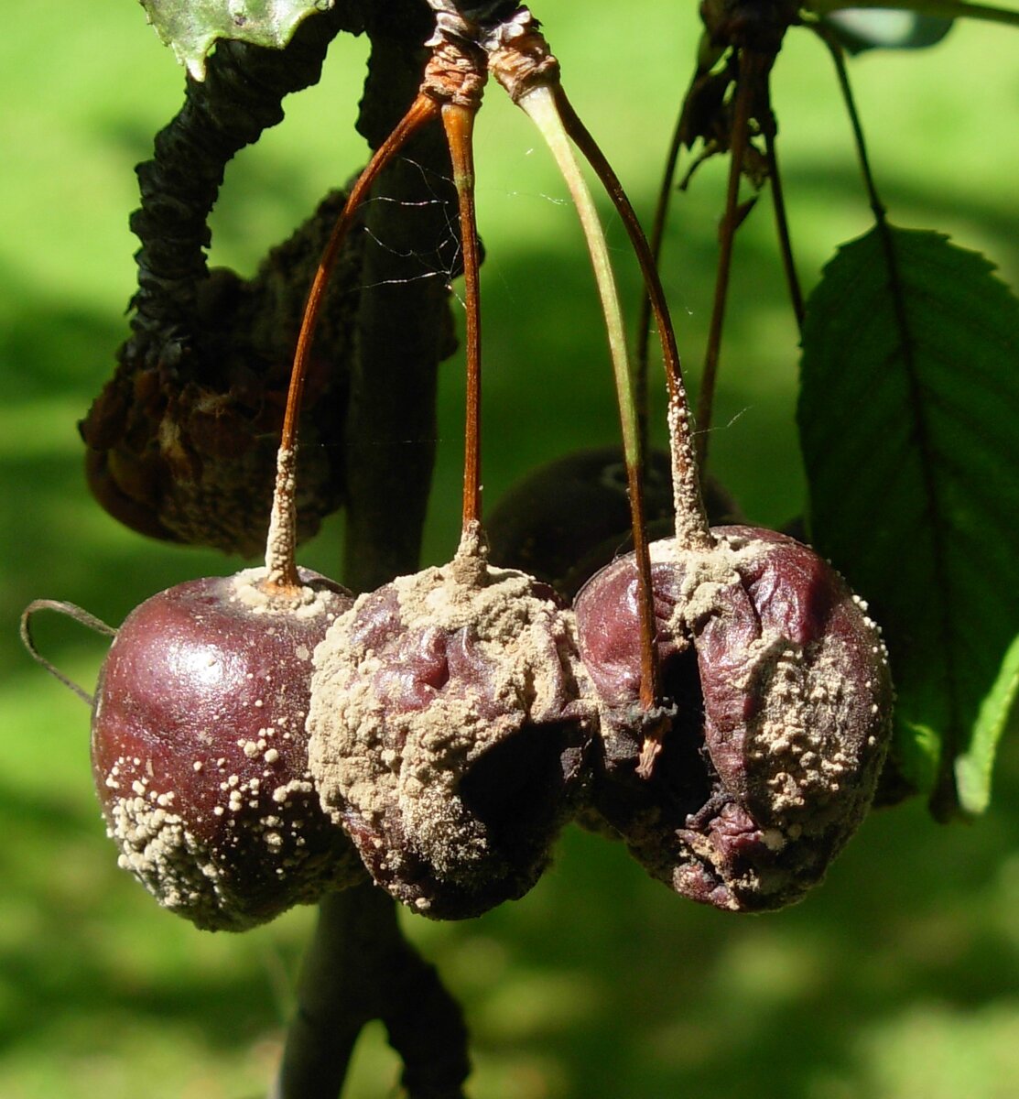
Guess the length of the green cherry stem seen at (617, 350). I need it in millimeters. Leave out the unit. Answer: 37
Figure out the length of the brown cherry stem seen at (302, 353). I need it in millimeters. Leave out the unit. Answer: 32
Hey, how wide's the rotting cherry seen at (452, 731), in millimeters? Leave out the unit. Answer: 17
